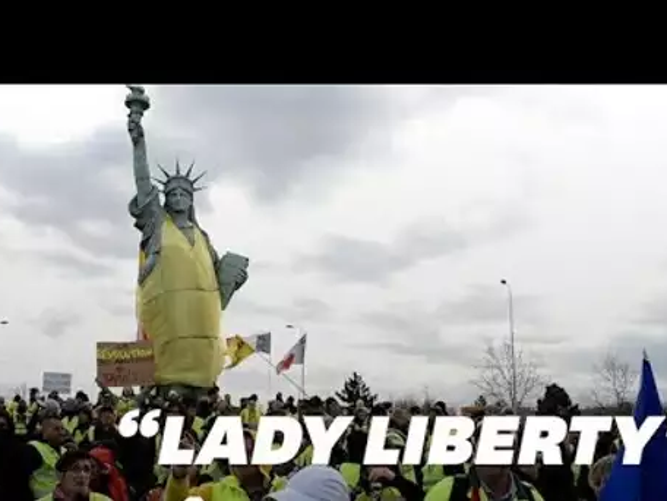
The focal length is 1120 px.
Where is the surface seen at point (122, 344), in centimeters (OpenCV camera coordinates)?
(-416, 186, 2192)

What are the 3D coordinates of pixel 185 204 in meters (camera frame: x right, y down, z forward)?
(-3.25, -1.01, 24.43)

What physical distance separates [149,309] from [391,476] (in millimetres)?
17455

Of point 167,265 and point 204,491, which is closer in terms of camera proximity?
point 204,491

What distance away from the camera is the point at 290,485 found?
3.40m

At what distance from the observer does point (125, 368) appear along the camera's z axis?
21.7m

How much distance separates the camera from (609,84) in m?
3.69

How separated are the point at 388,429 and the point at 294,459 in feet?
3.92

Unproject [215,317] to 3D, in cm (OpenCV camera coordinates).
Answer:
(-253, 143, 2401)

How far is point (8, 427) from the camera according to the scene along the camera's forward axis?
9.04 m

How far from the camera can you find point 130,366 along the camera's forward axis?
21.7 meters

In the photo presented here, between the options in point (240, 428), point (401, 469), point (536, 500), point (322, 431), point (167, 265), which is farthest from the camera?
point (167, 265)

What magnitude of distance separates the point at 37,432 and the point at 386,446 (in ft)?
14.2

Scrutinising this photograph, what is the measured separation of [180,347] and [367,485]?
52.6 ft

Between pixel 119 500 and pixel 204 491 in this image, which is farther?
pixel 119 500

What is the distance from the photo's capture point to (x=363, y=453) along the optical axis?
9125 mm

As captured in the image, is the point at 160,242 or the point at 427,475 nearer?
the point at 427,475

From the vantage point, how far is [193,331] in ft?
76.5

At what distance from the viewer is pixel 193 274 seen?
23.6 metres

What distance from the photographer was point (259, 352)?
29.3 m

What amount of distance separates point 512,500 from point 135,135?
67.6ft

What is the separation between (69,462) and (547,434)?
173 inches

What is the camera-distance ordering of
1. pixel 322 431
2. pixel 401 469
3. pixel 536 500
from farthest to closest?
pixel 322 431 > pixel 401 469 > pixel 536 500
